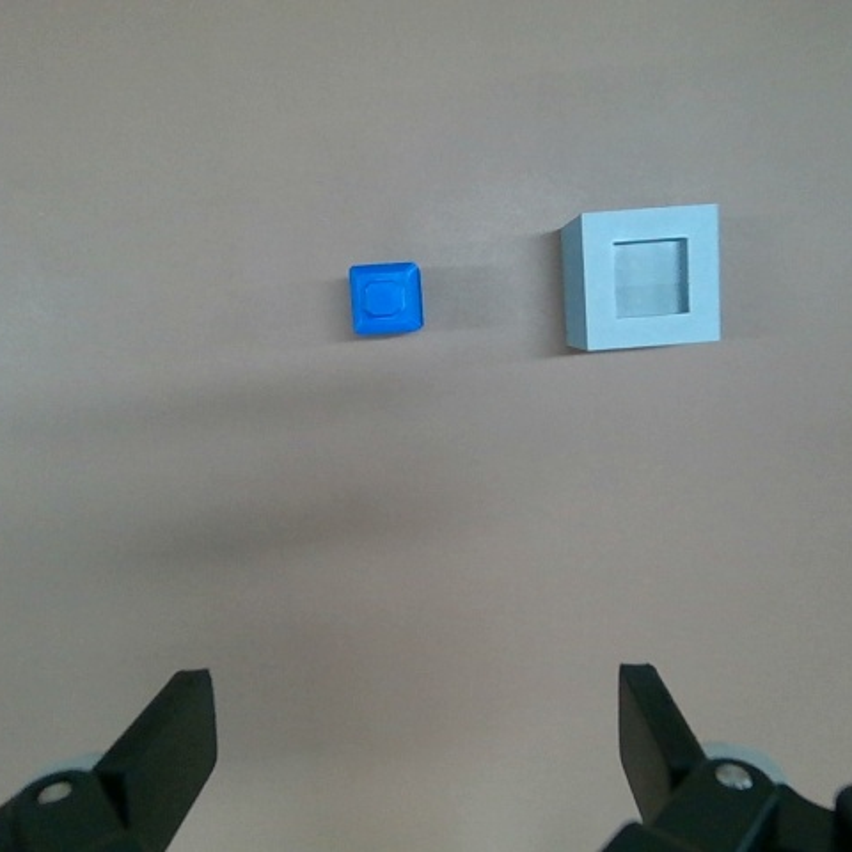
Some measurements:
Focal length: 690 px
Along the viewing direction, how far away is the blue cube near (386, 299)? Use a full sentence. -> From where the picture was taken, the blue cube near (386, 299) is about 445 mm away.
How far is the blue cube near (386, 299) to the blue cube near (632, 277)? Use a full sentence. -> The actual distance between the blue cube near (386, 299) and the blue cube near (632, 277) is close to 166 mm.
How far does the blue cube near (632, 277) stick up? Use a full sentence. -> The blue cube near (632, 277) stands 79 mm high.
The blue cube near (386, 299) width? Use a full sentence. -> The blue cube near (386, 299) has a width of 46 mm.
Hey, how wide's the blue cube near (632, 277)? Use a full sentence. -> The true width of the blue cube near (632, 277) is 106 mm.
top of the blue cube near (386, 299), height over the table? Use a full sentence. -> The top of the blue cube near (386, 299) is 83 mm above the table.
